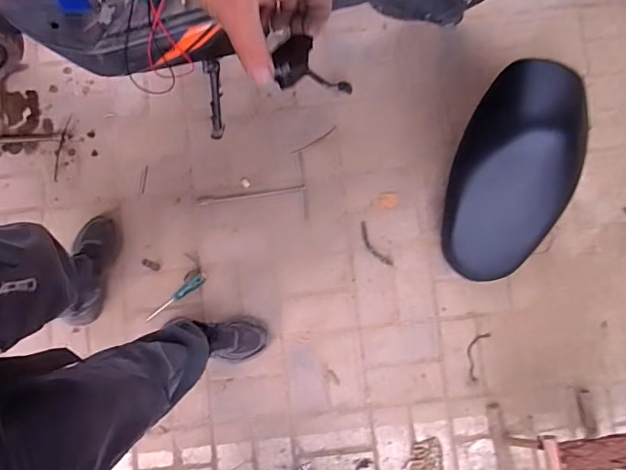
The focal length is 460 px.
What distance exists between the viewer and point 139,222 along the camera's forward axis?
3.982 feet

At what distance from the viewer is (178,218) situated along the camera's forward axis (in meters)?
1.213

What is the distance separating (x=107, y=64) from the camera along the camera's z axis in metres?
0.980

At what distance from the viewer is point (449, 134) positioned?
1.208 metres

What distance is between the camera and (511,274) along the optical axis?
1.154 m

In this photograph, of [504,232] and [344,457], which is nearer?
[504,232]

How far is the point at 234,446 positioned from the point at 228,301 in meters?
0.365

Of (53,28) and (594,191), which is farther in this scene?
(594,191)

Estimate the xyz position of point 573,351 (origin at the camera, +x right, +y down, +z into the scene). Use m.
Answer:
(0.647, 0.288, 1.146)

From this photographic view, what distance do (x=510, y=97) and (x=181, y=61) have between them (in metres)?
0.722

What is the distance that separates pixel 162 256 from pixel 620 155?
1.206 metres

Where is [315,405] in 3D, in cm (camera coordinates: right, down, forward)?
(0.7, 43.2, 117.5)

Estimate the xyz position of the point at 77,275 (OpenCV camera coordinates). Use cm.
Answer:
(-52.0, 8.9, 102.4)

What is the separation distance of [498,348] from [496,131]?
0.537 m

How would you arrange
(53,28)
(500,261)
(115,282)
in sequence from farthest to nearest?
(115,282) > (500,261) > (53,28)

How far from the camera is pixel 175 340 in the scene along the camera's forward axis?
1008 millimetres

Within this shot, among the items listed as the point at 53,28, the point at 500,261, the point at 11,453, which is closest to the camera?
the point at 11,453

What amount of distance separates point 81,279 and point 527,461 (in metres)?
1.149

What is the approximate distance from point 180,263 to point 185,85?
466mm

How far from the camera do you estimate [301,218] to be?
120.3 cm

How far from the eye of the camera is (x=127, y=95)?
3.997ft

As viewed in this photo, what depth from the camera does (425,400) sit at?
1.165 m
